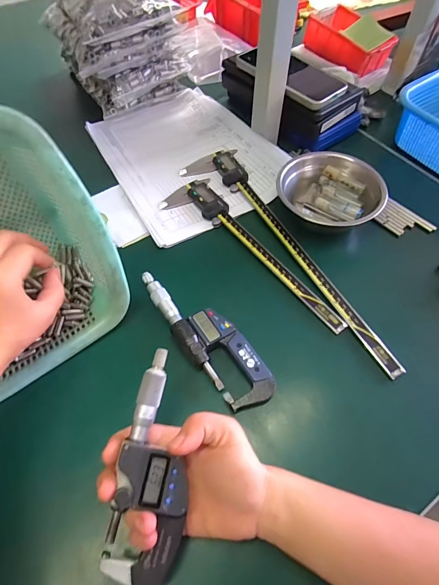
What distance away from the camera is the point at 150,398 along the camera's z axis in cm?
27.6

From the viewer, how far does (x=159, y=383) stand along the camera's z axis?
0.920 ft

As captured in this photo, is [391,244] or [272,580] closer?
[272,580]

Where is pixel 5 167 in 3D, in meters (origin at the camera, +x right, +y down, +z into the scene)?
(-0.193, -0.113, 0.319)

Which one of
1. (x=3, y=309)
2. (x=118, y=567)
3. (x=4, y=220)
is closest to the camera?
(x=118, y=567)

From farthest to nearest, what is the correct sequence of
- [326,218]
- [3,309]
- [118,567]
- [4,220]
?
1. [326,218]
2. [4,220]
3. [3,309]
4. [118,567]

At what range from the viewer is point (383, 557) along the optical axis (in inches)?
9.17

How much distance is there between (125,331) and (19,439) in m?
0.139

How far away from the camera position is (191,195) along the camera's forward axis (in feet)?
1.550

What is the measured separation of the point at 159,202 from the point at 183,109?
0.210 m

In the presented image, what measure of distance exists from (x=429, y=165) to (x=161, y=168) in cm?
38.6

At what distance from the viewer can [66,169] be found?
28.2cm

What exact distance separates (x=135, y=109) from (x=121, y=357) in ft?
1.370

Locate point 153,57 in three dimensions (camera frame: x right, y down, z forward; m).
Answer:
(-0.101, -0.362, 0.542)

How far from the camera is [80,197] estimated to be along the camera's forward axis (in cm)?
29.8

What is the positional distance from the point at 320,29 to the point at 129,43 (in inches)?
13.24

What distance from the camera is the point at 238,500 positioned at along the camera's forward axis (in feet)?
0.837

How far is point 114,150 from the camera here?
0.532 m

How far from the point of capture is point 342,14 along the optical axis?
63.7 cm

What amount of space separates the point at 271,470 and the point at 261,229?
28.6cm

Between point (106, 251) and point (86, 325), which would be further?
point (86, 325)

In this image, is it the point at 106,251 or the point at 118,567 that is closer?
the point at 118,567

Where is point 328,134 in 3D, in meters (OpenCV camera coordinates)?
(0.155, -0.225, 0.503)
